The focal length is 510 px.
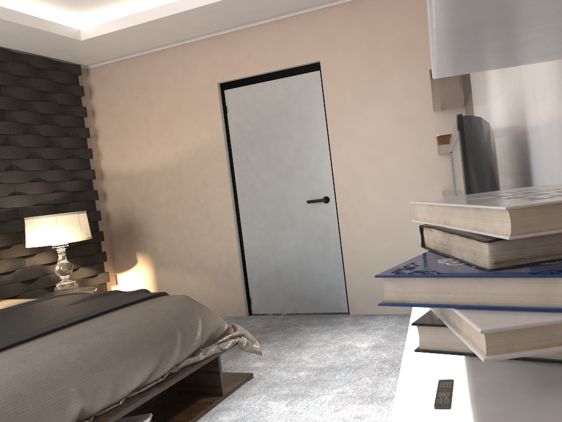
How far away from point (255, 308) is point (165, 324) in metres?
2.12

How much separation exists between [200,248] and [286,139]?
52.1 inches

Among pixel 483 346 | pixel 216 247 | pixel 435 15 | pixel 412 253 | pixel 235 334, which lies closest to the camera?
pixel 483 346

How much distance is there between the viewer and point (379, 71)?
387cm

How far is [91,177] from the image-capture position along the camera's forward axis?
507 centimetres

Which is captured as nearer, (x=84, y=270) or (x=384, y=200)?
(x=384, y=200)

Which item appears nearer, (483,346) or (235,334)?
(483,346)

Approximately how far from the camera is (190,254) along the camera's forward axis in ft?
16.0

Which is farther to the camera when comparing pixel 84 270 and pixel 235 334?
pixel 84 270

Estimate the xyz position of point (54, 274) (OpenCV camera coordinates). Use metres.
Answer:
(-1.93, 0.55, 4.61)

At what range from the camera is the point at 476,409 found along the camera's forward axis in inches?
12.0

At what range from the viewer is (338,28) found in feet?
13.1

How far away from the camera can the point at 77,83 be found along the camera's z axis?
16.6 feet

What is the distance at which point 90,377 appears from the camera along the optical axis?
2126mm

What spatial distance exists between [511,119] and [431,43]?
0.83m

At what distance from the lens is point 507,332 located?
31 cm

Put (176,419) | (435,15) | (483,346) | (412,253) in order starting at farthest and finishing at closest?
(412,253)
(176,419)
(435,15)
(483,346)

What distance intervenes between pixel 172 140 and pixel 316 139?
4.71ft

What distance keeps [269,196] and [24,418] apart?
9.40ft

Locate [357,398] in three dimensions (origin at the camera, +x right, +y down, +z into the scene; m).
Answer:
(0.38, 0.95, 2.56)

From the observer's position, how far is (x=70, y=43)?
14.5ft

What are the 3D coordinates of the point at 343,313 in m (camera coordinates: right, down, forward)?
(0.53, 0.86, 4.27)

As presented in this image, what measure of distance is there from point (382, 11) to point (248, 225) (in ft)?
6.97
